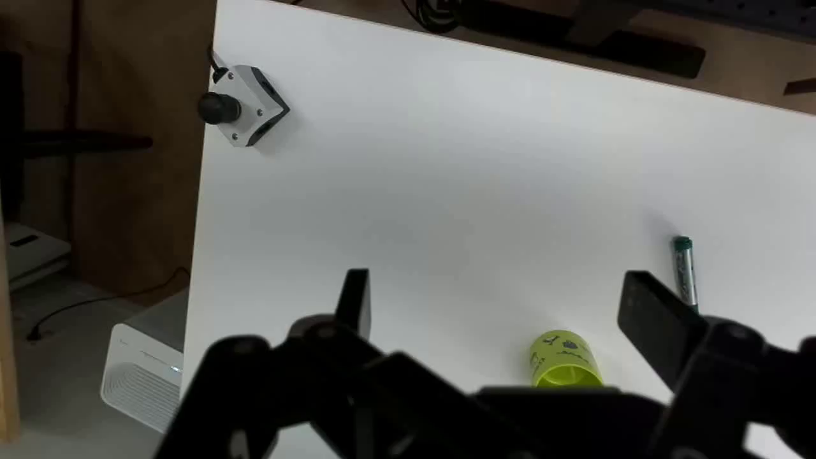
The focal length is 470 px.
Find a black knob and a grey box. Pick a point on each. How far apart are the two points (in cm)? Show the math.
Black knob: pixel (218, 109), depth: about 56.8 cm
Grey box: pixel (252, 106), depth: about 60.1 cm
Gap in the image plane: about 3.2 cm
Depth gap = 60.1 - 56.8 = 3.3 cm
Distance = sqrt(gap in the image plane^2 + depth gap^2) = sqrt(3.2^2 + 3.3^2) = 4.6 cm
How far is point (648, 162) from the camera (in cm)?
57.3
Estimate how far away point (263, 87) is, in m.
0.617
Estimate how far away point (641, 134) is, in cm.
56.8
